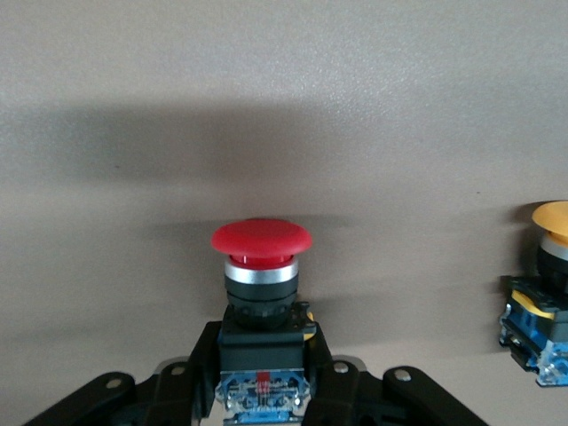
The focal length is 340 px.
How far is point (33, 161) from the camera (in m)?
0.136
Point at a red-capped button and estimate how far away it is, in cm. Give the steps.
Location: (257, 243)
Opposite edges: (211, 244), (311, 244)
Size in pixels = 311 - 211 = 100 px
Real size ≈ 3.7 cm
Distance from the camera = focal length × real size / size in pixels = 340 × 3.7 / 100 = 12.6 cm
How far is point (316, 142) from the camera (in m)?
0.140
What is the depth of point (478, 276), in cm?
16.2
